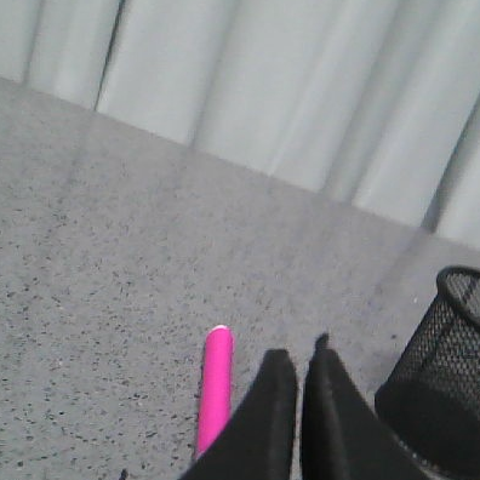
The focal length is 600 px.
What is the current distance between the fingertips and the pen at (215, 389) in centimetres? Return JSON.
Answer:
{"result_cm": 20.6}
